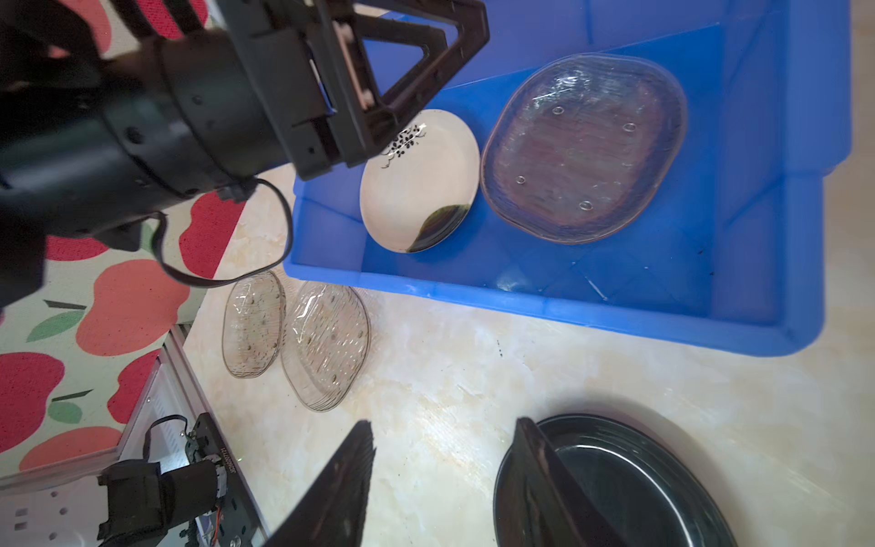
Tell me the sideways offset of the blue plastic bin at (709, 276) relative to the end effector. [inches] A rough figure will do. Right 7 inches
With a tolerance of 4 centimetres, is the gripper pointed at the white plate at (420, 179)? Yes
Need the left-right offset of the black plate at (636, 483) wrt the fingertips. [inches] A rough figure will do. Right 5 inches
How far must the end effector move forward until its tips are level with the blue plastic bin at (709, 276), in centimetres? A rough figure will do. 12 centimetres
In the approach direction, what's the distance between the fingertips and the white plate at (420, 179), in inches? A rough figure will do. 11 inches
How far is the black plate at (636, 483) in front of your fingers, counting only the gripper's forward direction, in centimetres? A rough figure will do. 6 centimetres
